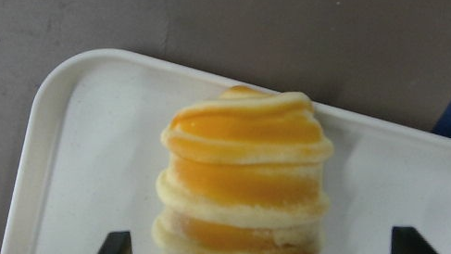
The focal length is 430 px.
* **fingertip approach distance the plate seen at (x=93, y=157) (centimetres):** 3.2
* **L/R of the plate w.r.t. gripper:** left
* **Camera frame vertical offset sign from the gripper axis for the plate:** up
